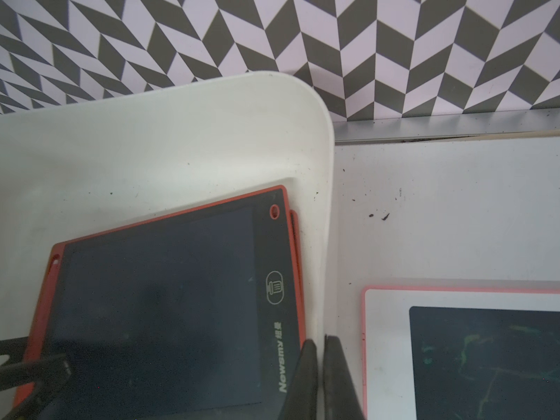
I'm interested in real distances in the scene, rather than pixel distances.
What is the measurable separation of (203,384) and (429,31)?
24.1 centimetres

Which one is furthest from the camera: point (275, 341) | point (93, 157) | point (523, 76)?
point (93, 157)

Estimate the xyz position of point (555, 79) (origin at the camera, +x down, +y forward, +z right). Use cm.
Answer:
(-8.9, 15.7, 20.2)

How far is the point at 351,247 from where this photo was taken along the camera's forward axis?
0.171 meters

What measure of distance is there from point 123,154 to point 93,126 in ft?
0.081

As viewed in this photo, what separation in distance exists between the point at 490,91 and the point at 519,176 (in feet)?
0.216

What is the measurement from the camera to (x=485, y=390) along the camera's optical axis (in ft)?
0.395

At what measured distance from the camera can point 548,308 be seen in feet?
0.410

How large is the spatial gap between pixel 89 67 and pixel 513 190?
362 millimetres

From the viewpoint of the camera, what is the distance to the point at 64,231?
0.690 ft

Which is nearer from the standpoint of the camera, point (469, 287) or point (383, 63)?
point (469, 287)

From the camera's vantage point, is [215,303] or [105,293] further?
[105,293]

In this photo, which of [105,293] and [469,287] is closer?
[469,287]

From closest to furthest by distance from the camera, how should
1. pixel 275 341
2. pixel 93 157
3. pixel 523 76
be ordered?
pixel 275 341, pixel 523 76, pixel 93 157

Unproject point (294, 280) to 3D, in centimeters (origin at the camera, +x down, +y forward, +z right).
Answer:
(4.0, 14.0, 0.9)

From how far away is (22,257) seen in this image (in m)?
0.213

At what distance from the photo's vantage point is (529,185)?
0.515 feet

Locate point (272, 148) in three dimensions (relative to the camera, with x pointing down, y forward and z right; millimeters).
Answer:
(-41, 169, -4)

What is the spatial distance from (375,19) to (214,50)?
116mm

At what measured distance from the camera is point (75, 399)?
15.1 centimetres

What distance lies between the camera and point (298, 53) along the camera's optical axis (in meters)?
0.175

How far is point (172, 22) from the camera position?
6.95 inches

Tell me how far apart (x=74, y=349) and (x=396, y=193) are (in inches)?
9.65
